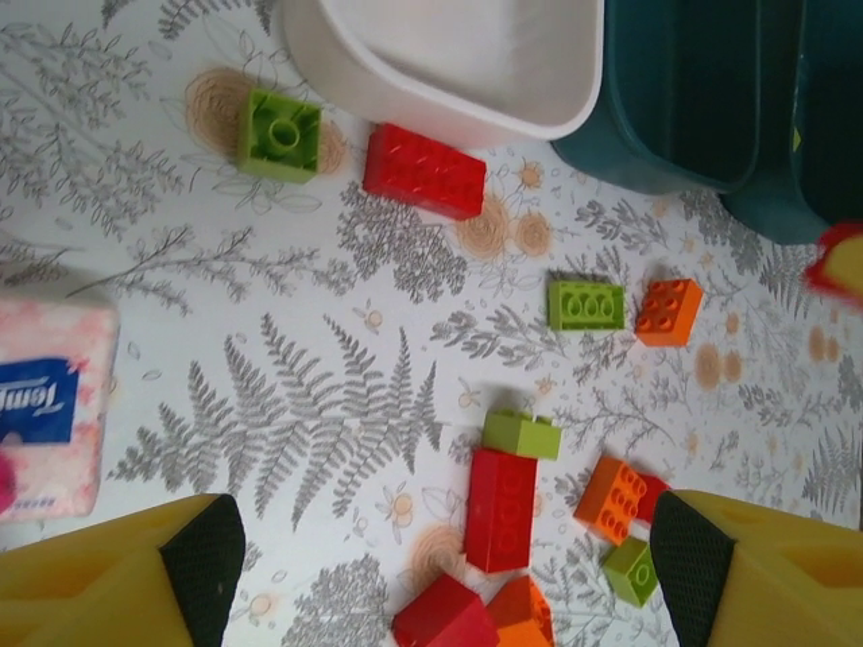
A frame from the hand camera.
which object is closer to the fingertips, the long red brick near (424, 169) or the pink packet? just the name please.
the pink packet
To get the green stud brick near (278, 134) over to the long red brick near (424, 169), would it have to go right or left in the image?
right
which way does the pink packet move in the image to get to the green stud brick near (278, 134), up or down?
up
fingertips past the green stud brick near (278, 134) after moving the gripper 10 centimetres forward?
no
